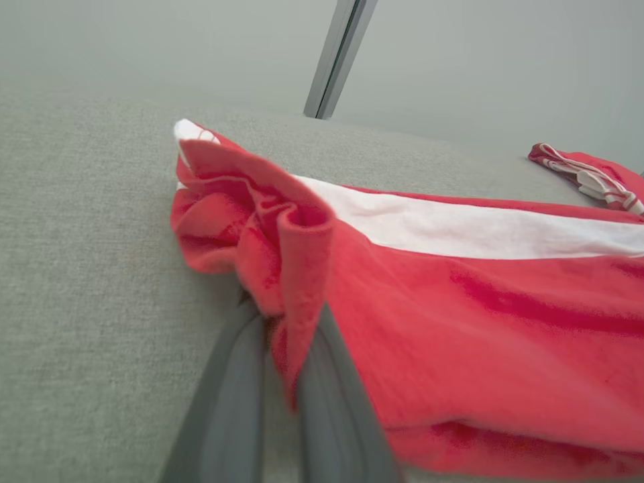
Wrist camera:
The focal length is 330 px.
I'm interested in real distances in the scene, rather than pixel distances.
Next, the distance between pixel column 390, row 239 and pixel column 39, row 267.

Around 17.6 cm

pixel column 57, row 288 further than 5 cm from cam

Yep

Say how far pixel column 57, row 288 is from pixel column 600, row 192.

Around 51.9 cm

